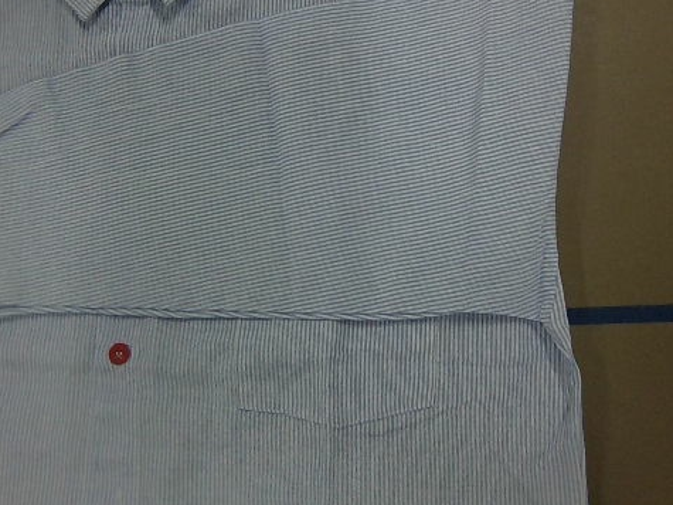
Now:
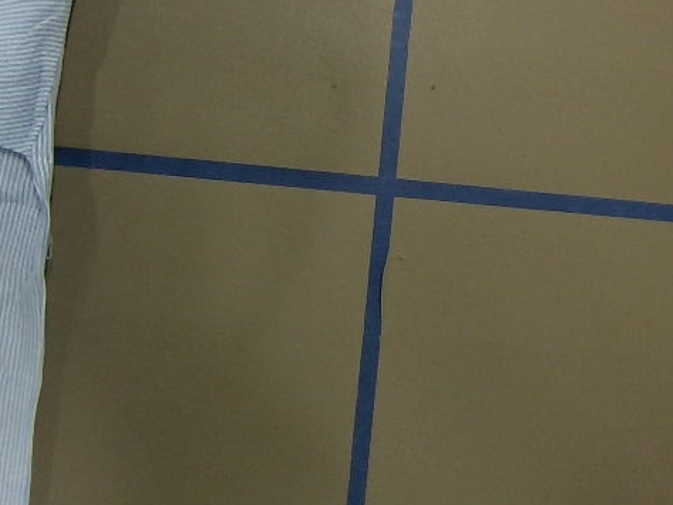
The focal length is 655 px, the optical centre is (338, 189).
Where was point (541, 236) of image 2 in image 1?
out of view
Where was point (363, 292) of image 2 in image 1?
out of view
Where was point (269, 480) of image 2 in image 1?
out of view
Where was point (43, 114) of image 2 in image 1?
[552, 283]
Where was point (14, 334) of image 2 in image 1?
[556, 491]
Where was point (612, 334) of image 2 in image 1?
out of view
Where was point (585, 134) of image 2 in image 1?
out of view
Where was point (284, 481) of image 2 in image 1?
out of view
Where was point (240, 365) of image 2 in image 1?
out of view
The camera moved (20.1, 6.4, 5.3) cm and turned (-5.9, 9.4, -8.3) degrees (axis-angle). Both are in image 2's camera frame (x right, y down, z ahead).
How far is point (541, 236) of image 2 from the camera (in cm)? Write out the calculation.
Match in image 1: out of view, so can't triangulate
Estimated depth ≈ 36.5 cm
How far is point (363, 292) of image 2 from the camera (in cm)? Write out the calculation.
Match in image 1: out of view, so can't triangulate
Estimated depth ≈ 35.5 cm
